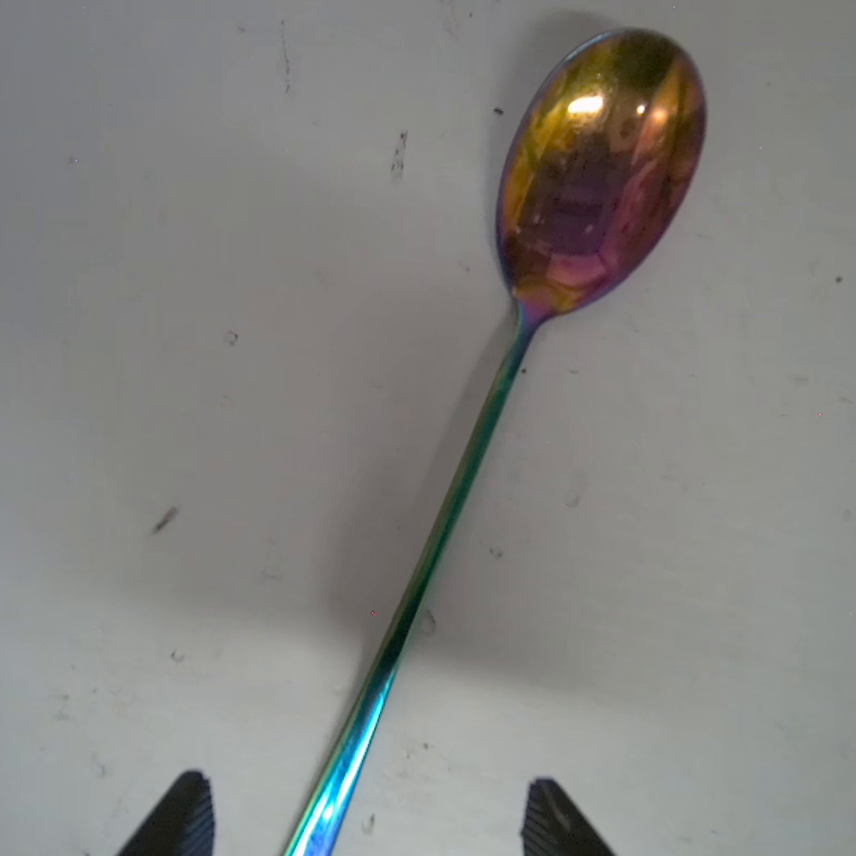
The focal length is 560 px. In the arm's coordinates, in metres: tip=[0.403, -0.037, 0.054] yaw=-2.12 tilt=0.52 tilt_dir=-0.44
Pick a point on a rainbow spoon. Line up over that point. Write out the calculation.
Rainbow spoon: pixel (447, 504)
Where the gripper would land: (383, 709)
Offset right in the image ≈ 0.016 m
Offset up in the image ≈ 0.047 m
Image right, in the arm's axes = (cos(yaw), sin(yaw)) = (cos(-2.12), sin(-2.12)) = (-0.522, -0.853)
Image up, in the arm's axes = (-sin(yaw), cos(yaw)) = (0.853, -0.522)
Move = offset right × image right + offset up × image up = 0.016 × (-0.522, -0.853) + 0.047 × (0.853, -0.522) = (0.032, -0.038) m
Goal = tip + move = (0.403, -0.037) + (0.032, -0.038) = (0.435, -0.075) m
Distance to move = √(0.032² + (-0.038)²) = 0.050 m
Lined up to begin with (within 0.02 m)? 0.050 ≥ 0.02, so no
